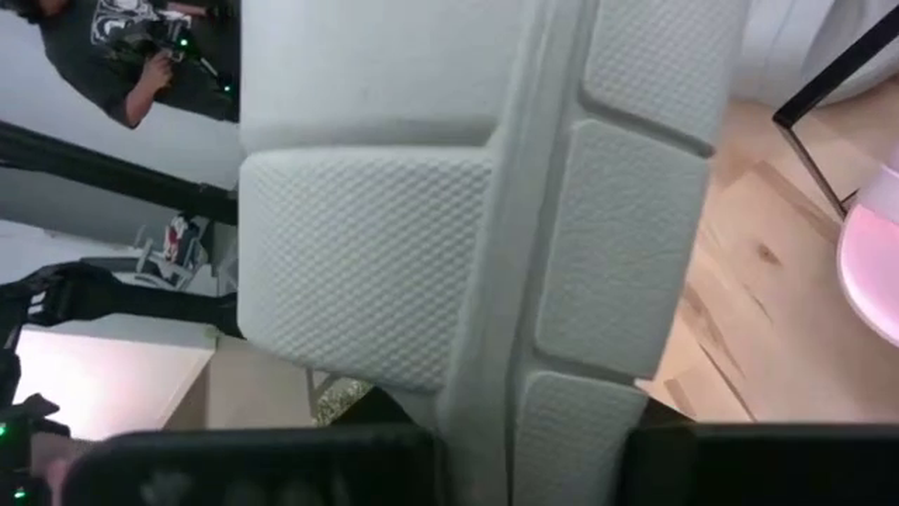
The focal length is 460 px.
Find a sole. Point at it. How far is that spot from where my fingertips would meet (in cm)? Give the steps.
Where the fingertips would meet: at (490, 328), depth ≈ 10.9 cm
Sole: at (464, 267), depth ≈ 6.4 cm
Forward = object depth − fingertip depth = 6.4 − 10.9 = -4.5 cm
Right of the fingertips ≈ -0.8 cm
Down from the fingertips ≈ -1.6 cm
Total distance = √(forward² + right² + down²) = √((-4.5)² + (-0.8)² + (-1.6)²) = 4.8 cm
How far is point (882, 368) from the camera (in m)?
0.30
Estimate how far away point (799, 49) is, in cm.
33.9
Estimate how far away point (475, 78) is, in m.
0.06
